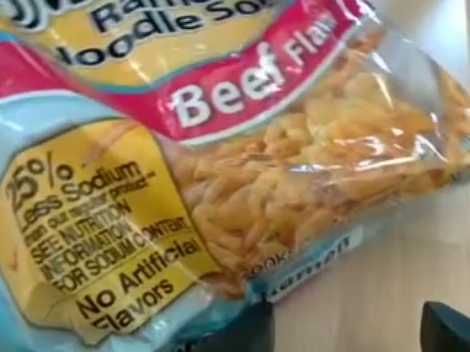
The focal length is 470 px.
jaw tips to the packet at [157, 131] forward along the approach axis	8 millimetres
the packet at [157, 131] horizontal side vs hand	Left
